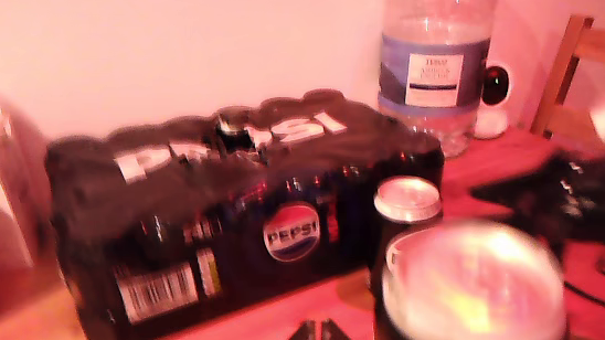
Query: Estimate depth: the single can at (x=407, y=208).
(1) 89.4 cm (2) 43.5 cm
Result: 2
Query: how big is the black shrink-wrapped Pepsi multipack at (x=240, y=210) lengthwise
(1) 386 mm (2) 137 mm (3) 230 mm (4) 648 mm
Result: 1
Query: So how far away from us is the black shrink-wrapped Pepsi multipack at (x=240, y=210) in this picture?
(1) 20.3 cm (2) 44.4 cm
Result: 2
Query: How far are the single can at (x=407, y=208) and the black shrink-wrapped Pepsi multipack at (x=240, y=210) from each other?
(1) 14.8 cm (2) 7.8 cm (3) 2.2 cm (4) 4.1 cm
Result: 1
